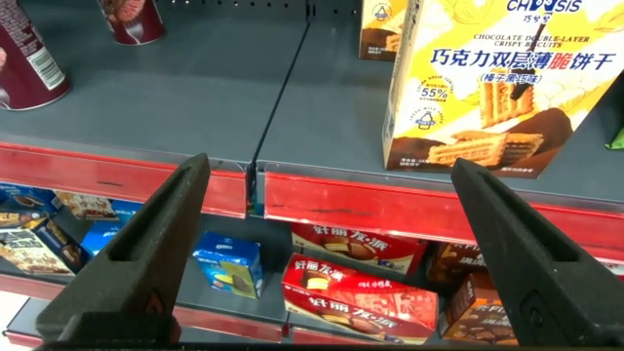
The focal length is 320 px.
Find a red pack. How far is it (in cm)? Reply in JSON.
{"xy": [361, 292], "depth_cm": 50.4}
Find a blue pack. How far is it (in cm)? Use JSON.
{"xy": [229, 267], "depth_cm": 54.7}
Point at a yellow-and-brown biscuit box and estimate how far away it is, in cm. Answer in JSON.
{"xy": [488, 88], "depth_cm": 19.5}
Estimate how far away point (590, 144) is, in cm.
27.6
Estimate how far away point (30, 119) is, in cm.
30.4
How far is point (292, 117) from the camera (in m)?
0.305
